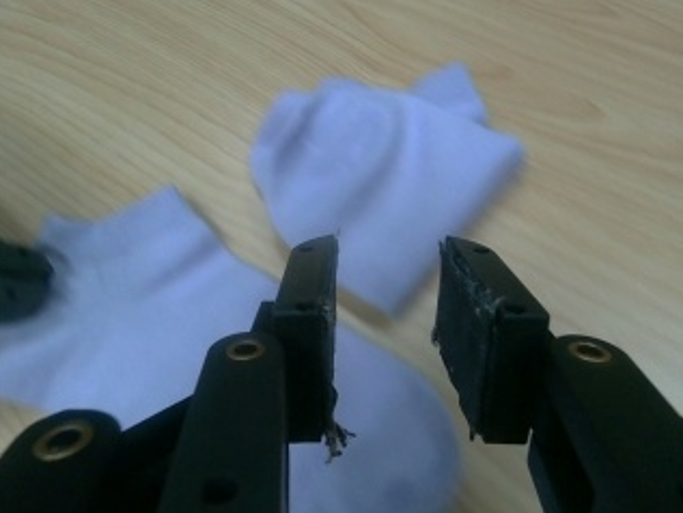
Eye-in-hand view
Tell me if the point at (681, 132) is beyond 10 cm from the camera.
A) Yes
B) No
A
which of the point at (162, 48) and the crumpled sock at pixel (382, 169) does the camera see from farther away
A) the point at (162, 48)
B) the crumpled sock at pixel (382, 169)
A
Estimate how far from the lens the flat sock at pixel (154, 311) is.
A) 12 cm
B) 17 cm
B
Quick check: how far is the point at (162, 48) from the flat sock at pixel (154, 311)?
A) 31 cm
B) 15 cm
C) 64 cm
B
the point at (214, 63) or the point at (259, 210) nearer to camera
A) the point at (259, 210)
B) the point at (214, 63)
A
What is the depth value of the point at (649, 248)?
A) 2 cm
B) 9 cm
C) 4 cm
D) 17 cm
D
